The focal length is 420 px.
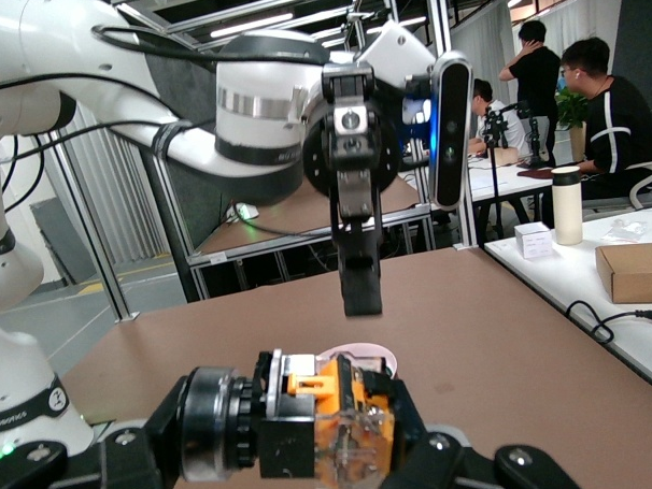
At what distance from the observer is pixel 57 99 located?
19.04 inches

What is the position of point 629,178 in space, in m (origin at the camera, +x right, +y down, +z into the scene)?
(1.777, -0.384, 2.425)

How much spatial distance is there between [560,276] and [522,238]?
0.200 metres

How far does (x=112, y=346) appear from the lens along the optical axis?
1189 millimetres

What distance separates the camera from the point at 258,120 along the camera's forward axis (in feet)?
1.183

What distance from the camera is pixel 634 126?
229.3 centimetres

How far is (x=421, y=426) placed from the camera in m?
0.121

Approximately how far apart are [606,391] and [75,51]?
0.819m

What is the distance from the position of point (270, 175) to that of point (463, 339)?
61.5 centimetres

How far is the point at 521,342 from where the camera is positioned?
2.608 ft

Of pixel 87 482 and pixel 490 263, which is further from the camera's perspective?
pixel 490 263

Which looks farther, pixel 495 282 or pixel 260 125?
pixel 495 282

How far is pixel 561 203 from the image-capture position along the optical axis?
1.178 m

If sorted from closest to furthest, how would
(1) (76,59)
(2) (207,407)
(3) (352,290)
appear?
(2) (207,407) < (3) (352,290) < (1) (76,59)

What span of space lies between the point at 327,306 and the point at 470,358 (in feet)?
1.481

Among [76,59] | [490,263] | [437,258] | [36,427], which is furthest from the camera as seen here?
[437,258]

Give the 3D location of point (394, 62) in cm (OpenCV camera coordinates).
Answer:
(4.8, -12.7, 29.1)

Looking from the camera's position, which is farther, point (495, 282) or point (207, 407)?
point (495, 282)

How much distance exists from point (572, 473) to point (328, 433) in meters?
0.547

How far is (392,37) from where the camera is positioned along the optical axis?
28.7cm

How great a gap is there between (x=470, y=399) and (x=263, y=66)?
597mm

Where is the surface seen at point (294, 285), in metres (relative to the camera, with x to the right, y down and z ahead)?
(-0.103, 0.133, 1.354)

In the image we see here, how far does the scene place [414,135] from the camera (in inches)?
11.65
